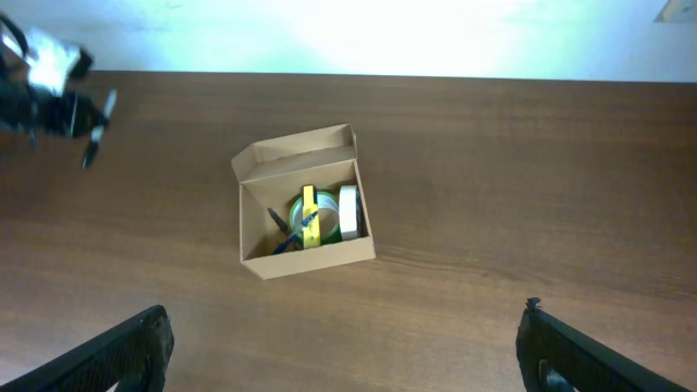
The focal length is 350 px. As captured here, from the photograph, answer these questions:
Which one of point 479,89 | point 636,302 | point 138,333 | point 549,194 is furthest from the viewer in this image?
point 479,89

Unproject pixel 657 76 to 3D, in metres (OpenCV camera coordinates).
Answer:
(0.595, -0.225, 0.668)

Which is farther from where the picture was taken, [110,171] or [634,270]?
[110,171]

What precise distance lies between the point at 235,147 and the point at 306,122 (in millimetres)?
156

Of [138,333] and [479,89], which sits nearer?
[138,333]

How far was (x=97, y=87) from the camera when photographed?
0.89m

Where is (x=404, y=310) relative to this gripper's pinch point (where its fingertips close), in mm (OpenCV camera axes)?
(91, 143, 445)

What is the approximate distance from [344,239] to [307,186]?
0.356 ft

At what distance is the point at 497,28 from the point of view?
637 millimetres

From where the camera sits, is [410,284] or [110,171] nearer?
[410,284]

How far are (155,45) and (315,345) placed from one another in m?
0.75

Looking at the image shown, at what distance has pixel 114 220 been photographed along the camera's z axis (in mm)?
690

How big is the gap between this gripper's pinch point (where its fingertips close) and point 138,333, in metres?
0.05

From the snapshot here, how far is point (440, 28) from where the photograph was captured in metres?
0.66

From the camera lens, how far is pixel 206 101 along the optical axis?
2.660 feet

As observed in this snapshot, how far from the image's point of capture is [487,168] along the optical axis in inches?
25.06

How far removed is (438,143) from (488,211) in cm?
16.3

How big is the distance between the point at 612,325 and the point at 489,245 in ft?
0.63

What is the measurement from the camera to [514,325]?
509 millimetres

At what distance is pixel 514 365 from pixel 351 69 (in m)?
0.63

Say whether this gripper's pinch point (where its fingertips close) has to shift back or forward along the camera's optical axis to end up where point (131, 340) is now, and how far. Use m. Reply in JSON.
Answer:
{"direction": "back", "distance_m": 0.017}

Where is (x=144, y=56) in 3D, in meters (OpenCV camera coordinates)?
(-0.486, -0.336, 0.848)

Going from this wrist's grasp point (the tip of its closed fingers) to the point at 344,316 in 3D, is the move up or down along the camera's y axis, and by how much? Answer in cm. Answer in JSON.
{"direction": "down", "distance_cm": 15.3}

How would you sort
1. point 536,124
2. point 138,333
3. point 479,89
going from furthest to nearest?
point 479,89 > point 536,124 > point 138,333

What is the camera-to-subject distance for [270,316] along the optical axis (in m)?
0.56

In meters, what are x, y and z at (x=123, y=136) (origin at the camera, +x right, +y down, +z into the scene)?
(-0.502, -0.132, 0.795)

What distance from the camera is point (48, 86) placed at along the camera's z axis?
18.41 inches
